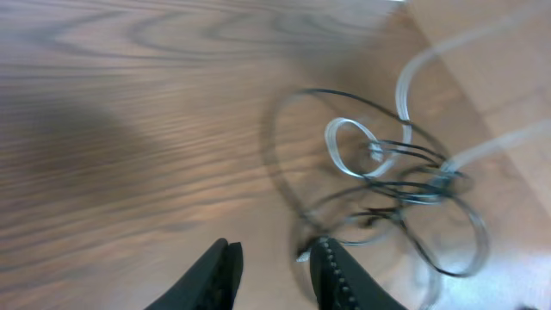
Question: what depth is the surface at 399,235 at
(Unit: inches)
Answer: roughly 16.9 inches

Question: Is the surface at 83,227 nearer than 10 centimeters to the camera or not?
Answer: no

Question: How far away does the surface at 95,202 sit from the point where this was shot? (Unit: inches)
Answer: roughly 10.1 inches

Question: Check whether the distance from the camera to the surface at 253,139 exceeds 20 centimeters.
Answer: yes

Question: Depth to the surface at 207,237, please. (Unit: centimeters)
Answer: roughly 29.1 centimeters

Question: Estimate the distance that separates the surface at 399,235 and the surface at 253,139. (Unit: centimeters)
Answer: roughly 26.9 centimeters

